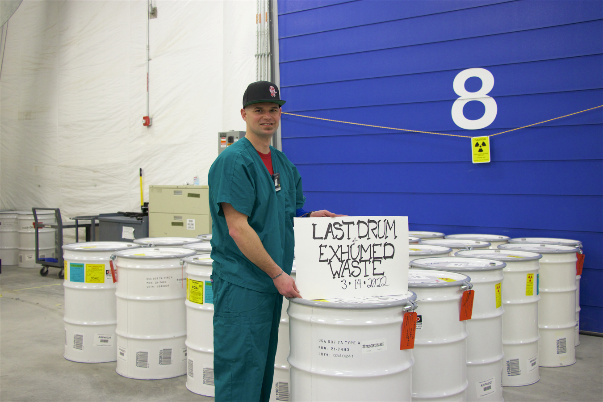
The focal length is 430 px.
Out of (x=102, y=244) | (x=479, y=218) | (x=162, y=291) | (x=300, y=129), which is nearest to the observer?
(x=162, y=291)

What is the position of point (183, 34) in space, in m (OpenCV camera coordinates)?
(-1.63, -2.29, 5.99)

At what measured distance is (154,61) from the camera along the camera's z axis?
6.26m

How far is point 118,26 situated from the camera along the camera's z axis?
6629 mm

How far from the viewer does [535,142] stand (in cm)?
368

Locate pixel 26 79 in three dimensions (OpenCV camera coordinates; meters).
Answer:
(-4.85, -2.14, 7.66)

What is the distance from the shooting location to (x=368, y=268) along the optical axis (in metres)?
1.68

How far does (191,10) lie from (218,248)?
516 cm

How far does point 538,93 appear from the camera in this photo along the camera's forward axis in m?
3.67

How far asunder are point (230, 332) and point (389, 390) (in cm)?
61

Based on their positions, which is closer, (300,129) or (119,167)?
(300,129)

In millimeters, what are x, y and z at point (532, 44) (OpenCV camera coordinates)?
(1957, -1322, 3680)

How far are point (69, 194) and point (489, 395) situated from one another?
6.92 m

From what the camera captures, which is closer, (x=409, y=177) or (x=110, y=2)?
(x=409, y=177)

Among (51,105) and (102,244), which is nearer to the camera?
(102,244)

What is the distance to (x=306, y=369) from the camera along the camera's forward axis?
157cm

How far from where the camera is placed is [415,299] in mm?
1670

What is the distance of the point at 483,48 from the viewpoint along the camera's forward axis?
3842 millimetres

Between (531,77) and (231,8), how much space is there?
3.58 m

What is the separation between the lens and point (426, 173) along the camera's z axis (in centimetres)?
411

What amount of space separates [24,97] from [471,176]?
7.61m

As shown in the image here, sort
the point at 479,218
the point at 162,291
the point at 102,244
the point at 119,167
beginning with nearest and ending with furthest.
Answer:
the point at 162,291, the point at 102,244, the point at 479,218, the point at 119,167

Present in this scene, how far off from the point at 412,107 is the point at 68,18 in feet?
20.0
